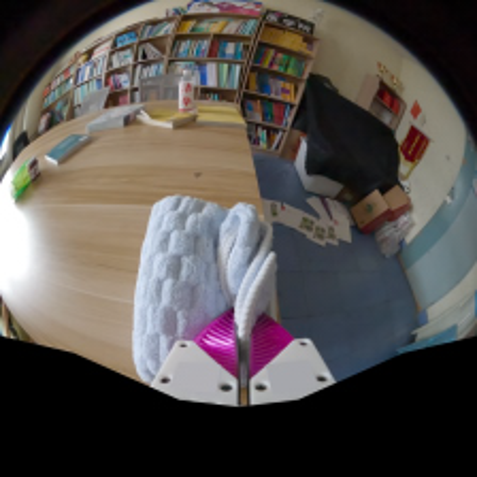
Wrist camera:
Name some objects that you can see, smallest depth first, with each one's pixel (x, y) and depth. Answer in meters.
- white bottle: [186, 84]; 0.497 m
- open book: [158, 118]; 0.525 m
- open book: [207, 113]; 0.617 m
- cardboard box: [371, 211]; 1.392 m
- black cloth: [346, 143]; 1.401 m
- wooden bookshelf: [222, 92]; 1.540 m

